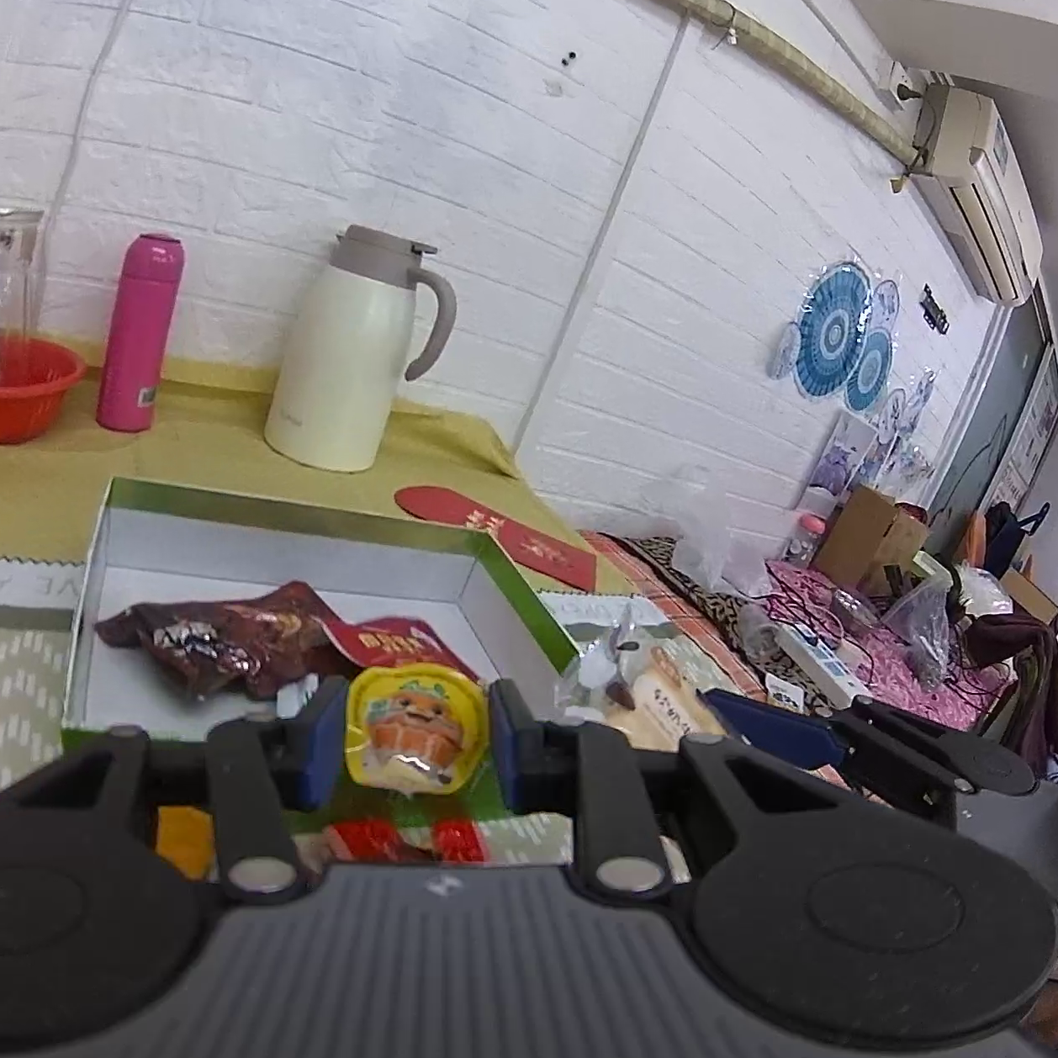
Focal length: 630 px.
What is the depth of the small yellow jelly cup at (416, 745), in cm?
15.4
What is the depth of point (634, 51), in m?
0.63
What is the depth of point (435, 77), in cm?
57.4
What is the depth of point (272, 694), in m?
0.33
